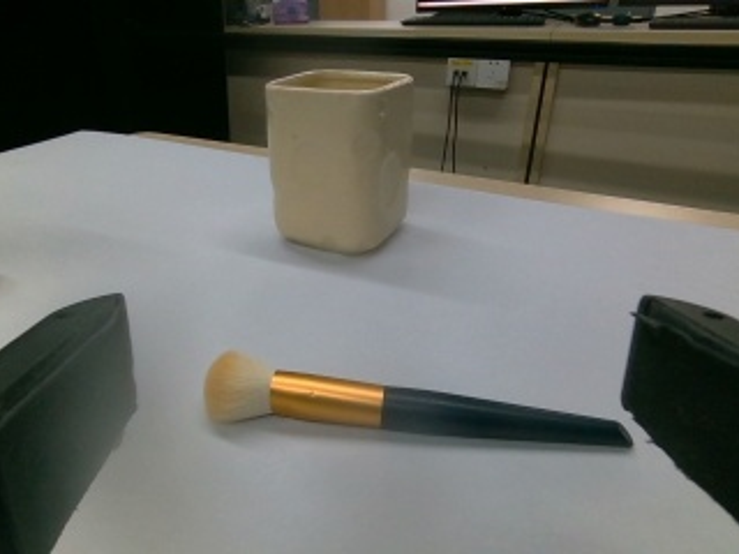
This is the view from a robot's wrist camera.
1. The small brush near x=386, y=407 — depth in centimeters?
20.2
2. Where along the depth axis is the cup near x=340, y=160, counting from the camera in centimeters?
30.6
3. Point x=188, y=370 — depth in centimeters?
23.6
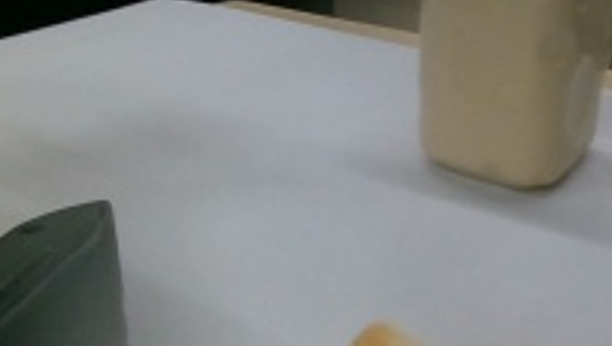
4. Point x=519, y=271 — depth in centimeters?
27.0
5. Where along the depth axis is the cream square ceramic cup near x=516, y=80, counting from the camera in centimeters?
29.7
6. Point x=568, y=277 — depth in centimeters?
26.3
